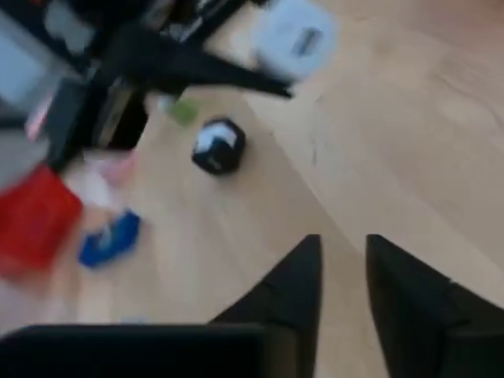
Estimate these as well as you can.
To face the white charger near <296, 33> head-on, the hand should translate 1 centimeter left and 6 centimeters up.
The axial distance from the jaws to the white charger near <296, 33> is 6 centimeters.
